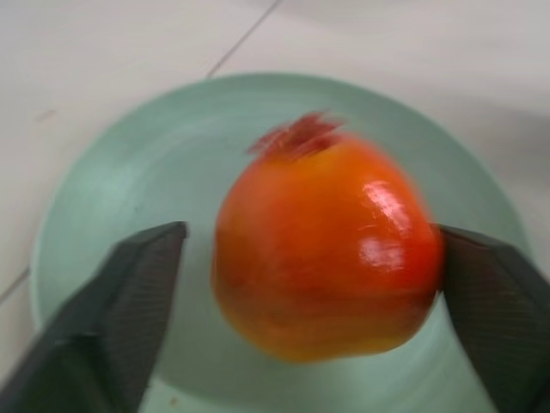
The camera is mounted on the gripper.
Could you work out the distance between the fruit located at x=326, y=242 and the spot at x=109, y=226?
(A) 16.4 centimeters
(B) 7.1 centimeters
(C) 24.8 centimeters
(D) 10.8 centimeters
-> D
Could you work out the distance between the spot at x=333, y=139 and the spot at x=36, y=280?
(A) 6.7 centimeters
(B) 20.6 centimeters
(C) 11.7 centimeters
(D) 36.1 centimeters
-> C
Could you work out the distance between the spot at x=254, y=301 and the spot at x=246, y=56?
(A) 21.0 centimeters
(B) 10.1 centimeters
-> A
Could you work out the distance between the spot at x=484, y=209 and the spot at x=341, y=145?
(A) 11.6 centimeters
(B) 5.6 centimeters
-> A
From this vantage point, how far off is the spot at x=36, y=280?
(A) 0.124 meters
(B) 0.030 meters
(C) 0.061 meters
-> A
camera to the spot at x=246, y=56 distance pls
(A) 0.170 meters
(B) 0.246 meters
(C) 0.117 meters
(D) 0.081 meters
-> B
